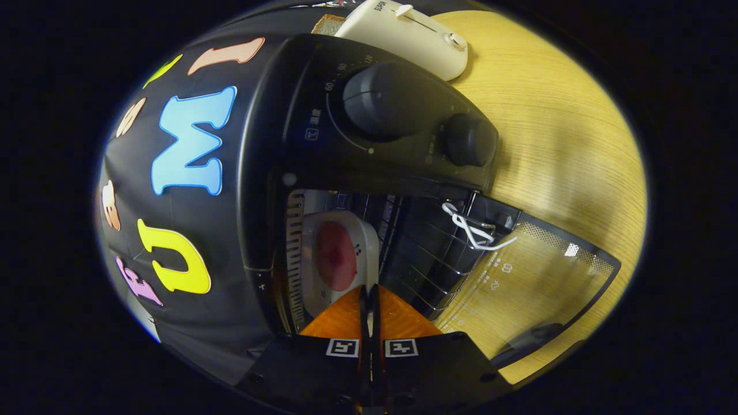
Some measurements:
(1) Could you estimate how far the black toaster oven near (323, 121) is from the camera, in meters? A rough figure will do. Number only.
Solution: 0.06
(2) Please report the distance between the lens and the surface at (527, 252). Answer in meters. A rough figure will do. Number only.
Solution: 0.12
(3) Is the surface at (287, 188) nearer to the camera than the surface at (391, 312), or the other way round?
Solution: surface at (287, 188)
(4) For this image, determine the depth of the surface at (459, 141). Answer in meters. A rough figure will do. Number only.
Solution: 0.09
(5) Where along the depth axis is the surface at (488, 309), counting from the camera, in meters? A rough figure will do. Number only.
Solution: 0.14
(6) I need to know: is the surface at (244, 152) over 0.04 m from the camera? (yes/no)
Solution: yes
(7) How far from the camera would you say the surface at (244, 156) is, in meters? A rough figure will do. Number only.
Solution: 0.05
